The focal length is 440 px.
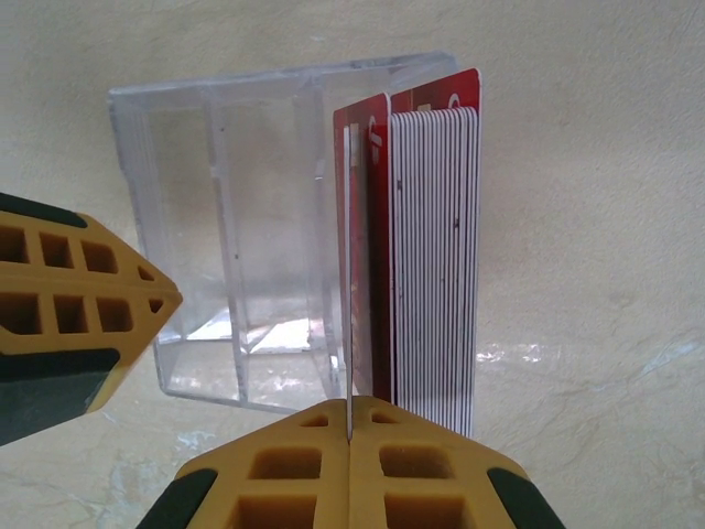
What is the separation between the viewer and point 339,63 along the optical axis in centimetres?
16.0

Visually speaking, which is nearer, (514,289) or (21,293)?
(21,293)

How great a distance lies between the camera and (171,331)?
7.87 inches

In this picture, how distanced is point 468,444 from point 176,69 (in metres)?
0.167

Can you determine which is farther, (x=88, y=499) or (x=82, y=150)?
(x=88, y=499)

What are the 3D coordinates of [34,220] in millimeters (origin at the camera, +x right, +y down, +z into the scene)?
(-82, -11, 112)

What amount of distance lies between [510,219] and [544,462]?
4.46 inches

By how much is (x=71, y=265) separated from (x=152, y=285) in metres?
0.024

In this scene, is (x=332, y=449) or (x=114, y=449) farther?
(x=114, y=449)

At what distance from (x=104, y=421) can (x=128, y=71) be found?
0.553ft

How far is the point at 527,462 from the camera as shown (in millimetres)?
196

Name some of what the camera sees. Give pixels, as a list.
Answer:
- clear plastic case (231,220)

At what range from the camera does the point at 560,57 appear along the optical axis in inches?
5.94

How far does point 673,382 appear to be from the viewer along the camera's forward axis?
0.178 meters

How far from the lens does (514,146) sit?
0.161m

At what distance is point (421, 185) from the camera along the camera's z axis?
0.085 meters

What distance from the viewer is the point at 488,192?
0.166 m

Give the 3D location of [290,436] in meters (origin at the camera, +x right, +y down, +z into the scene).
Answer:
(-0.010, 0.030, 0.074)
